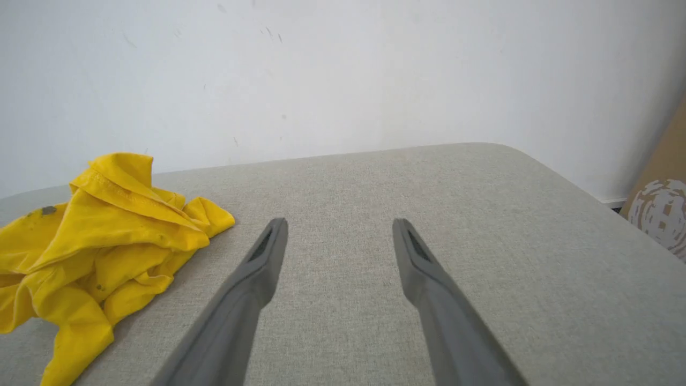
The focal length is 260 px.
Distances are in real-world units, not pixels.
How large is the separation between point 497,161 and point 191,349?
44.8 centimetres

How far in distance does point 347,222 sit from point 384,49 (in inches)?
15.64

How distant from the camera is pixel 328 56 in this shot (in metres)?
0.522

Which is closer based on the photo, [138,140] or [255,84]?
[255,84]

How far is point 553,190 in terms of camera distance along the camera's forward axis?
0.331 meters

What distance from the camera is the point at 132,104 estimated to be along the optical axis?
564 millimetres

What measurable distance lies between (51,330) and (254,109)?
0.477 metres

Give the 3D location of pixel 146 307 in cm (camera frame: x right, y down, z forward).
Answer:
(-16.4, 9.8, 21.7)

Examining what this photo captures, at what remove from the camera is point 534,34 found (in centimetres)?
50.5

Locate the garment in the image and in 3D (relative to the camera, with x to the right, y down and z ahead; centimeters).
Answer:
[96,247], at (-17.8, 4.1, 18.6)

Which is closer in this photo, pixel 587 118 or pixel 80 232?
pixel 80 232

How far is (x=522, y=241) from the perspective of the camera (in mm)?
252

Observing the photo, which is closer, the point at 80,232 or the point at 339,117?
the point at 80,232

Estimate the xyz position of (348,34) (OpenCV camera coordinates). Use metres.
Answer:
(0.014, -0.301, 0.503)

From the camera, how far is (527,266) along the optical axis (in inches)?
8.98

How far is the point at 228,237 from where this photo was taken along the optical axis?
0.922ft

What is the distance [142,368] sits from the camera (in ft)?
0.597

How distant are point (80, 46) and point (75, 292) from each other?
0.583 m
